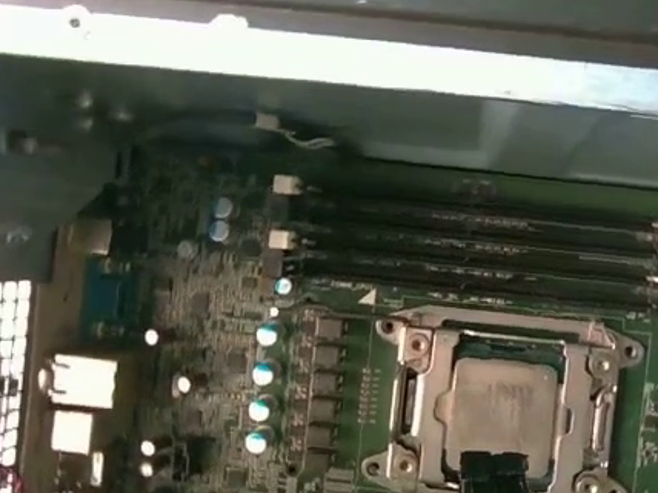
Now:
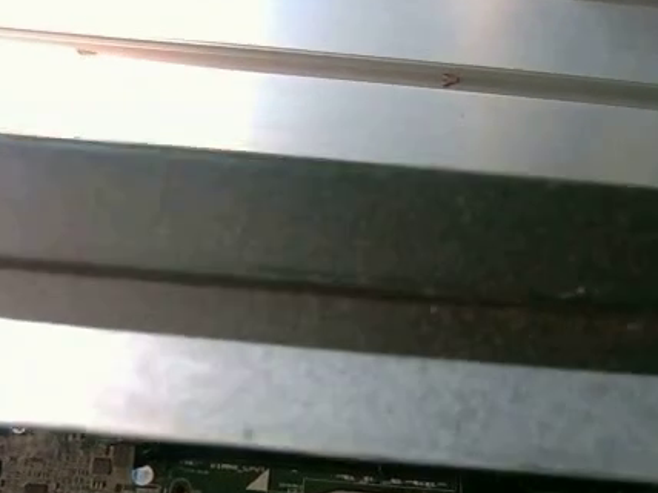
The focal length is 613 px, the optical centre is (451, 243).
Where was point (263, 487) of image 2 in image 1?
[371, 301]
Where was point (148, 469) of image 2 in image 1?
[286, 282]
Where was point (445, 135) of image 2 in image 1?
hidden
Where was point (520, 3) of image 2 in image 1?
out of view
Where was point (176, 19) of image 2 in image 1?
out of view
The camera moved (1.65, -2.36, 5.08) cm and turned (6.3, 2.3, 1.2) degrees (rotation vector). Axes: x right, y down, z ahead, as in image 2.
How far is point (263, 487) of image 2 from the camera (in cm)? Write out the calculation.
In image 1: (371, 301)
Lens distortion: small
Corrected for the turn = (371, 301) rotated by (-6.3, -2.3, -1.2) degrees = (346, 373)
Disparity in y = 373 - 487 = -114 px
Pixels from centre = 373 - 243 = 130 px
Depth = (focal length · move down - pixels from centre · move ahead) / disparity = (613 · (-2.36) - 130 · 5.08) / (-114) = (-1446.68 - 660.4) / (-114) = -2107.08 / (-114) = 18.5 cm
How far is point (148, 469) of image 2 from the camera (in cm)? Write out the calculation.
In image 1: (286, 282)
Lens distortion: small
Corrected for the turn = (286, 282) rotated by (-6.3, -2.3, -1.2) degrees = (258, 355)
Disparity in y = 355 - 469 = -114 px
Pixels from centre = 355 - 243 = 112 px
Depth = (focal length · move down - pixels from centre · move ahead) / disparity = (613 · (-2.36) - 112 · 5.08) / (-114) = (-1446.68 - 568.96) / (-114) = -2015.64 / (-114) = 17.7 cm
